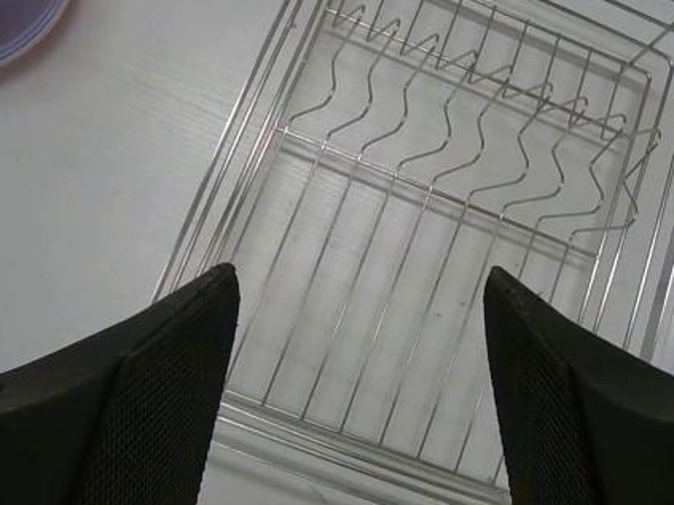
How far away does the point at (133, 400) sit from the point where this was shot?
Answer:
9.2 centimetres
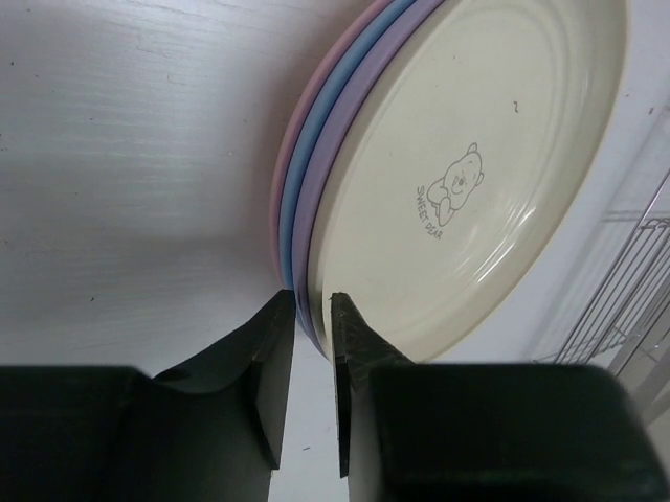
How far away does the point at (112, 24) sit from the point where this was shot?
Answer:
12.3 centimetres
